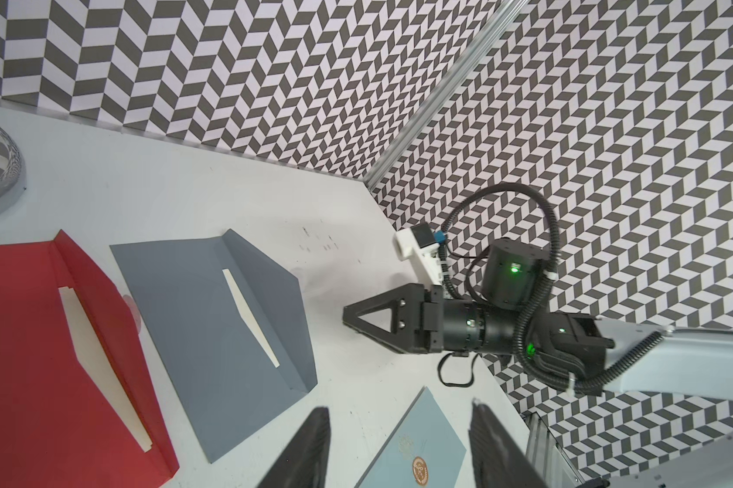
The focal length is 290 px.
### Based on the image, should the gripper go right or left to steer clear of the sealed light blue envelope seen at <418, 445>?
Left

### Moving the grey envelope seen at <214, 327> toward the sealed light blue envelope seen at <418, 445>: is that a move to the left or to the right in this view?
Right

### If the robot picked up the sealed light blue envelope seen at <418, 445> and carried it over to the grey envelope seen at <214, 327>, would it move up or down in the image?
Up

